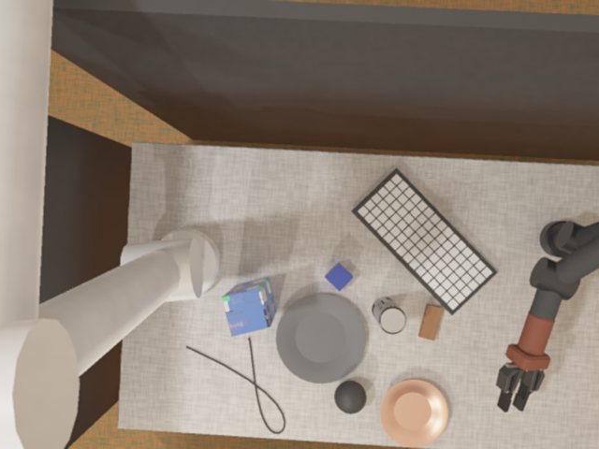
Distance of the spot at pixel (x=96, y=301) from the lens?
~631 millimeters.

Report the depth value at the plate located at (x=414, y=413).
~1204 millimeters.

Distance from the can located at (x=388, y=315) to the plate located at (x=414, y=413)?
~272 millimeters.

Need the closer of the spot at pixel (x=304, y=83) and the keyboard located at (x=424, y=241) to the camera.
The spot at pixel (x=304, y=83).

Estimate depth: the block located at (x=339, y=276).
~1168 millimeters.

